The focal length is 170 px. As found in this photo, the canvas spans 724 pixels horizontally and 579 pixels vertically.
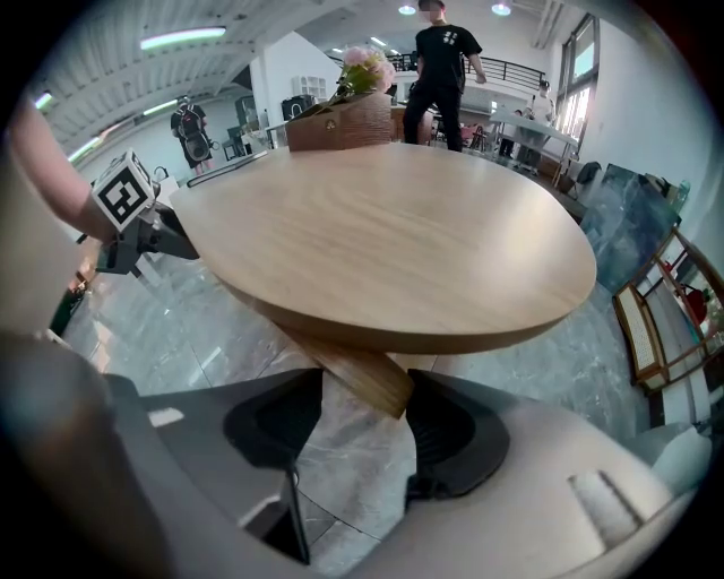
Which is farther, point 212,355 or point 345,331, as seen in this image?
point 212,355

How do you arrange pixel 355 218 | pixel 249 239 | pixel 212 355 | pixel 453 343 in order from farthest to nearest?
1. pixel 212 355
2. pixel 355 218
3. pixel 249 239
4. pixel 453 343

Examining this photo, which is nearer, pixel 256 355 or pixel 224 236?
pixel 224 236

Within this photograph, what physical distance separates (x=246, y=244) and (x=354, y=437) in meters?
0.46

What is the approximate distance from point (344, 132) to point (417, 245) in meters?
0.32

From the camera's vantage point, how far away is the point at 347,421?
0.35m

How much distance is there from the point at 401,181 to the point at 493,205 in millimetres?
65

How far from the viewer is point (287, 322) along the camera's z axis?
0.161ft

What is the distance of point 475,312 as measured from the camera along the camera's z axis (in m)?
0.04

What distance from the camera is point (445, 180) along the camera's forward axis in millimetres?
112

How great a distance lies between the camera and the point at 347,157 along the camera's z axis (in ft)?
0.61

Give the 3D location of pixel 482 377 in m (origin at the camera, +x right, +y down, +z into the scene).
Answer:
(0.336, 0.257, 0.394)

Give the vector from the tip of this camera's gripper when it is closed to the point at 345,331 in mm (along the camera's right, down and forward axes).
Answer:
(2, -42, -65)

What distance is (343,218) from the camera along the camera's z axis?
7.2 centimetres

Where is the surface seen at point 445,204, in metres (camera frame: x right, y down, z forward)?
(0.045, -0.046, 0.085)

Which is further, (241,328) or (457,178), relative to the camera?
(241,328)

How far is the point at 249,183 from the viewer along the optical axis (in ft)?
0.42

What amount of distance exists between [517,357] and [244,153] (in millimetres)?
5075

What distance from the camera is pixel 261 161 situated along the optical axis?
0.28m

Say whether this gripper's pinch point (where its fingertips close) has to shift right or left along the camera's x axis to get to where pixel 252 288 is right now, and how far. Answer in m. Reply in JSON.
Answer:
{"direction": "left", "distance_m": 0.027}

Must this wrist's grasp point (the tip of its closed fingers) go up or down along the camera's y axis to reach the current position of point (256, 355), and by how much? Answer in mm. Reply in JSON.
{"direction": "down", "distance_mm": 160}

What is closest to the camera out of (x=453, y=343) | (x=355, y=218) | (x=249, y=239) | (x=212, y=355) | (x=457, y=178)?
(x=453, y=343)

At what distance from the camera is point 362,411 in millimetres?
365

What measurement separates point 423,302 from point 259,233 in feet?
0.24

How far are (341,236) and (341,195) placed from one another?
6.1 centimetres

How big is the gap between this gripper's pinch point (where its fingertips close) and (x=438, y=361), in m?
0.43

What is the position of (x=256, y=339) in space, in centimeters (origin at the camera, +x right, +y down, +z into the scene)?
(-35.5, 17.4, 49.0)
